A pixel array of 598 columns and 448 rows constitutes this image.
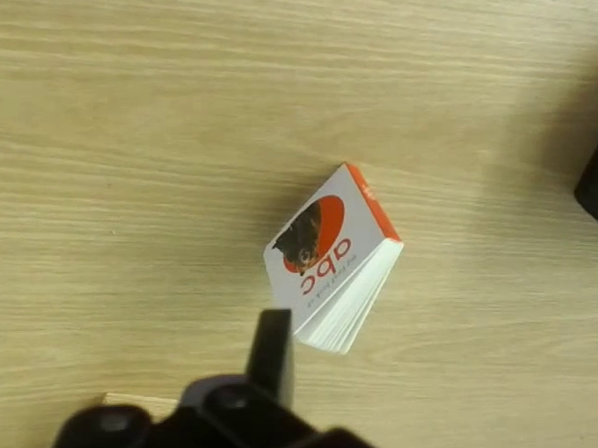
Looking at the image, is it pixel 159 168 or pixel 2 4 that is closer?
pixel 2 4

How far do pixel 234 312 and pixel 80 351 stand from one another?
117 mm

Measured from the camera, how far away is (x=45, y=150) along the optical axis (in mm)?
432

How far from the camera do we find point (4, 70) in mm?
403

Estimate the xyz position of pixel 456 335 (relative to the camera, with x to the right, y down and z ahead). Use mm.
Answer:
(139, 98, 580)

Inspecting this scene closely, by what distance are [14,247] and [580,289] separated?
0.454 metres

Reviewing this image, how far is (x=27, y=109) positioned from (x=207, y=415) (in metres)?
0.352

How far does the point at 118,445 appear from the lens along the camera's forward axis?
0.102m

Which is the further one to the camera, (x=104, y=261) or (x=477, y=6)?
(x=104, y=261)

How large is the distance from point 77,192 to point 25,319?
110mm

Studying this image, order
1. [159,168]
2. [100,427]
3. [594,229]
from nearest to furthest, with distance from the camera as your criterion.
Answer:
[100,427] → [159,168] → [594,229]

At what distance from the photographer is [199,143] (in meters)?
0.446

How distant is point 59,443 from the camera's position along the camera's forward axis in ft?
0.343

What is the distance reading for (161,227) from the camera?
0.473m

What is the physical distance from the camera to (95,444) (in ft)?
0.336

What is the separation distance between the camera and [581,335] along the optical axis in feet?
2.002

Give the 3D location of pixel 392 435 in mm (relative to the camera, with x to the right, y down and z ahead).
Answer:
(90, 205, 637)

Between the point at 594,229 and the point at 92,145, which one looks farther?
the point at 594,229

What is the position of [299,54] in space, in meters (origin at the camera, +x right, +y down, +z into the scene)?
(0.001, -0.106, 0.426)

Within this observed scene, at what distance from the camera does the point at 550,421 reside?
67.1cm

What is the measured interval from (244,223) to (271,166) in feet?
0.157

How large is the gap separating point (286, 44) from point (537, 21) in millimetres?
169

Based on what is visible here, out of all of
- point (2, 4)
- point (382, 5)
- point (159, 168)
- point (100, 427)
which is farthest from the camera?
point (159, 168)
